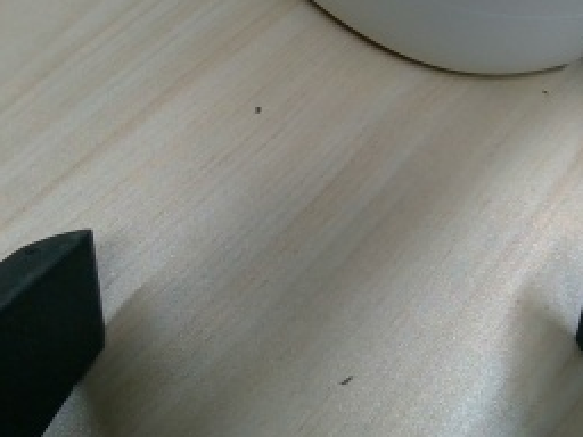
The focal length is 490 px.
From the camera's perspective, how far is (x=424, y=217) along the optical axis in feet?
0.352

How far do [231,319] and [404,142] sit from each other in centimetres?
5.7

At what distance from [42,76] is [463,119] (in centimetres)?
10.7

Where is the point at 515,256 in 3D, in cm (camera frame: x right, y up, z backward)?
(4.7, -0.8, -10.3)

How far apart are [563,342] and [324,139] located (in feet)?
0.215

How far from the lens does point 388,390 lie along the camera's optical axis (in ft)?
0.300

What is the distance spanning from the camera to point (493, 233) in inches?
4.16

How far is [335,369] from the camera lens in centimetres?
9.3

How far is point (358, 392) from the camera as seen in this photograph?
91 mm

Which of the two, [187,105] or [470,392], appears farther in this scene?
[187,105]

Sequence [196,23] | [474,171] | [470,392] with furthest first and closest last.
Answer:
[196,23] → [474,171] → [470,392]

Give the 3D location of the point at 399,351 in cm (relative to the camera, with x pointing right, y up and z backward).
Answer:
(2.1, -2.6, -9.5)

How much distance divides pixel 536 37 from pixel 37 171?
11.7 centimetres

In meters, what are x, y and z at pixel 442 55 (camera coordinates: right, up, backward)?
(0.037, 0.040, -0.119)

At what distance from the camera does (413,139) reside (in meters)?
0.117

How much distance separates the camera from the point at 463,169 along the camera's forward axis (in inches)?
4.45

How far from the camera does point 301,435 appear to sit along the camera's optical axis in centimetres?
8.8

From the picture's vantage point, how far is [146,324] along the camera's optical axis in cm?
9.7

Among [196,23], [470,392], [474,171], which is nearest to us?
[470,392]

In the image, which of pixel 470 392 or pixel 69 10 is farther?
pixel 69 10

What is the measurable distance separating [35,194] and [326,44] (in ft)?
0.267

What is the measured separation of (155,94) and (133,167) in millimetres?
22
